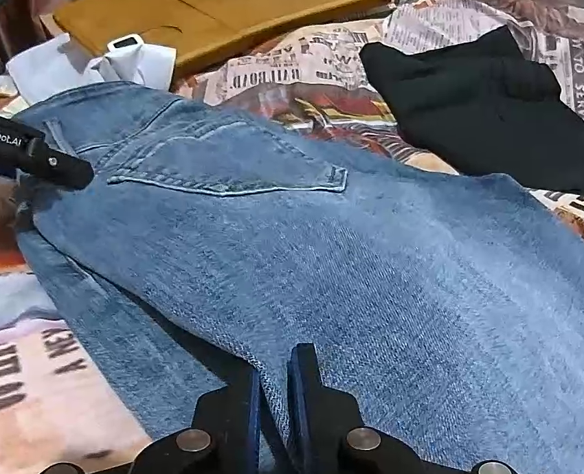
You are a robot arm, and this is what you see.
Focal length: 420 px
Query: Compute the depth of the spot at pixel (416,87) in camera coordinates. Answer in cm. Just the number.
Result: 41.0
Query: For the spot at pixel (411,464) and the spot at pixel (211,354), whose distance to the camera is larger?
Result: spot at pixel (211,354)
Query: Please tell me the depth of the spot at pixel (205,387) as seen from the camera. Answer in cm. Just the number.
Result: 11.7
